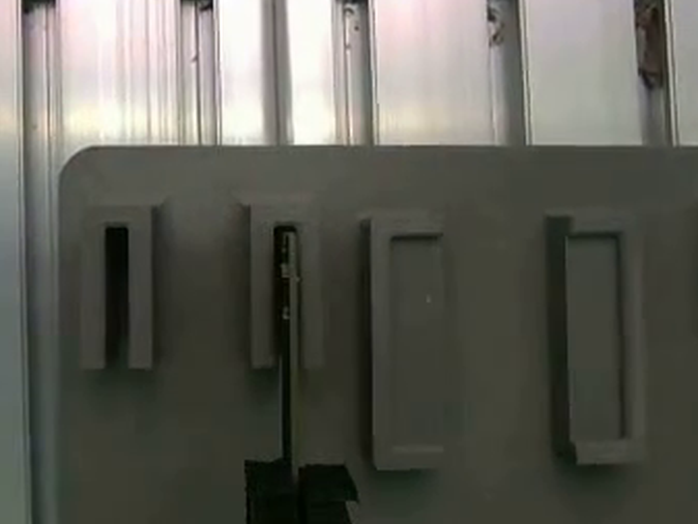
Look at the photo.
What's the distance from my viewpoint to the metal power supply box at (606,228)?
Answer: I'd need a view that shows the metal power supply box, and this one doesn't.
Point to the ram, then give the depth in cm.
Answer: (286,359), 18.2cm
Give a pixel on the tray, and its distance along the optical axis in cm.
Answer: (473,193), 20.7cm
